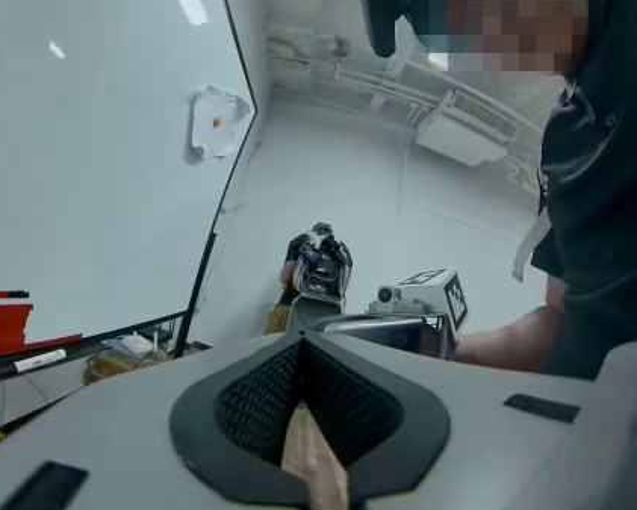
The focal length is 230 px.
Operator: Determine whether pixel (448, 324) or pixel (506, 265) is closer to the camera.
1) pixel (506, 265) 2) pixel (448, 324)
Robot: 2) pixel (448, 324)
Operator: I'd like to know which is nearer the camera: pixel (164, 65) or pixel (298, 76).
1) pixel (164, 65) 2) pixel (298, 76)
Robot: 1) pixel (164, 65)
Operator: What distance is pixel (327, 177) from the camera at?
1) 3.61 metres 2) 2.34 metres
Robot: 2) 2.34 metres
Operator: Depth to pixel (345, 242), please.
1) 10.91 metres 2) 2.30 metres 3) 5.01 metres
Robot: 2) 2.30 metres
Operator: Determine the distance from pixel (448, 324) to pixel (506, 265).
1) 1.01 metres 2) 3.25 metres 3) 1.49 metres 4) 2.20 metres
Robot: 2) 3.25 metres
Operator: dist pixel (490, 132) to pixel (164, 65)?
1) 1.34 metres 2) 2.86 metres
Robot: 2) 2.86 metres
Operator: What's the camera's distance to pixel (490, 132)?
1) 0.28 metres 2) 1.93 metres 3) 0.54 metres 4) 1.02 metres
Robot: 2) 1.93 metres
